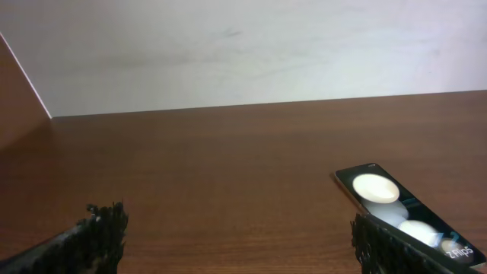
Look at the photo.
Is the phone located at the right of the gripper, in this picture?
yes
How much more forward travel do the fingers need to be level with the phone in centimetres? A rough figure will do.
about 17 centimeters
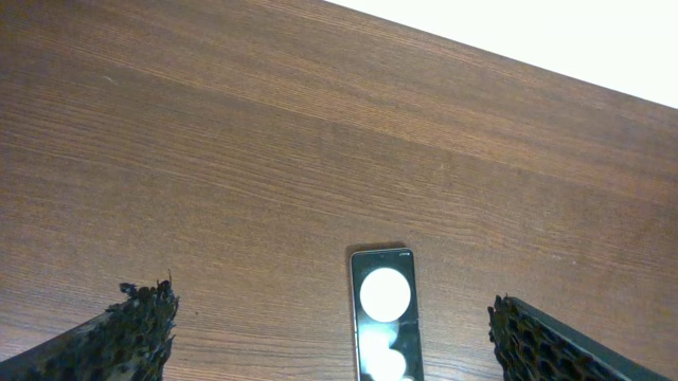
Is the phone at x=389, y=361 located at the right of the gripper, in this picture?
yes
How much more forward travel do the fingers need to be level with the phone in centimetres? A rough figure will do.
about 18 centimeters
